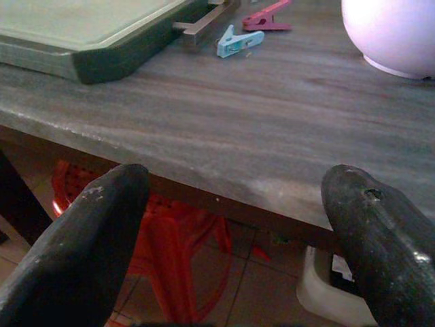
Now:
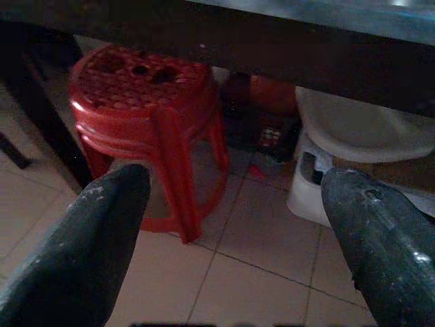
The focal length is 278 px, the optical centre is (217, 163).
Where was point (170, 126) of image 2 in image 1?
[168, 239]
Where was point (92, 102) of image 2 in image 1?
hidden
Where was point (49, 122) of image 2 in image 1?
[26, 217]
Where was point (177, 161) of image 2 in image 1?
[174, 273]
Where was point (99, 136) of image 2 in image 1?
hidden
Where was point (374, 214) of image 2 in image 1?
on the gripper
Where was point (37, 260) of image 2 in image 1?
on the gripper
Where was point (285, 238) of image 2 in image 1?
out of view
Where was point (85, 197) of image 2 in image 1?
on the gripper
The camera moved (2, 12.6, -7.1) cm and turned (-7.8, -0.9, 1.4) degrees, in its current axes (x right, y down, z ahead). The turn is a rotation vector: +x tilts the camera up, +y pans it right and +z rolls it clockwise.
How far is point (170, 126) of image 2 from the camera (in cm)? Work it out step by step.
Same point in image 1: (168, 239)
Lens distortion: small
Without the rotation = (168, 239) rotated by (7.8, 0.9, -1.4) degrees = (175, 200)
Parallax in y = 200 - 126 = 74 px
Pixels from centre = 200 - 163 = 37 px
Depth = (focal length · move down - pixels from centre · move ahead) / parallax = (278 · 12.6 - 37 · (-7.1)) / 74 = (3502.8 - (-262.7)) / 74 = 3765.5 / 74 = 50.9 cm
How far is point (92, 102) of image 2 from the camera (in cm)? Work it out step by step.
Same point in image 1: hidden, so can't triangulate
Depth ≈ 49.7 cm
